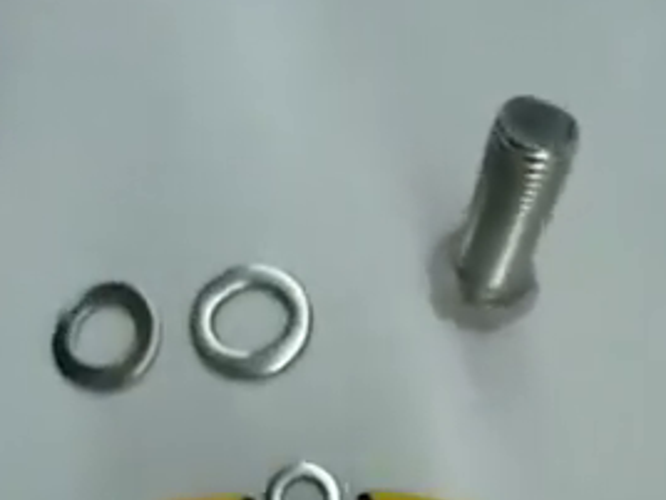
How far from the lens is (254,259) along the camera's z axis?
0.156 m

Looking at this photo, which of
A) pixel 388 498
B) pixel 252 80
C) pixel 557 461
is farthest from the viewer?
pixel 252 80

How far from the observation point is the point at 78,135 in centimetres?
19.0

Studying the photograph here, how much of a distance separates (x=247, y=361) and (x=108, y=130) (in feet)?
0.376

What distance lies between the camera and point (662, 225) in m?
0.159

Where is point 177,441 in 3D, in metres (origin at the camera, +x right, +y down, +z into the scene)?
(-0.040, 0.050, 0.126)

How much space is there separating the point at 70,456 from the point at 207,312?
0.057m

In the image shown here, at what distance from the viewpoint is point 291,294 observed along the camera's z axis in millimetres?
147

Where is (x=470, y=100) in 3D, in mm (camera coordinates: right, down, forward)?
(54, -57, 192)

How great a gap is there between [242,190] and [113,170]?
0.169ft

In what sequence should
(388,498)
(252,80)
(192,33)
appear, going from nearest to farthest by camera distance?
(388,498) → (252,80) → (192,33)

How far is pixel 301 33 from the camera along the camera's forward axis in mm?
220

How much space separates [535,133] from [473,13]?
6.50 inches

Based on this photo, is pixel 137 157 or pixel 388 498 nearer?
pixel 388 498

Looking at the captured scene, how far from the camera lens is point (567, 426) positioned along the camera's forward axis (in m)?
0.125

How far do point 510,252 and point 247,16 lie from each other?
17.8cm

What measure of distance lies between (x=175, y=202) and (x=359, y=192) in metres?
0.061

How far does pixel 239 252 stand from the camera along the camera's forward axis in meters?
0.157

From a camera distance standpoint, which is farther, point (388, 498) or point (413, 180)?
point (413, 180)

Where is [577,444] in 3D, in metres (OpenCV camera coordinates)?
(0.066, 0.050, 0.122)

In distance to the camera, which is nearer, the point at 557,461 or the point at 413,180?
the point at 557,461

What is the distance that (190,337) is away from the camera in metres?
0.143

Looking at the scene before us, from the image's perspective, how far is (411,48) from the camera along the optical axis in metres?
0.212
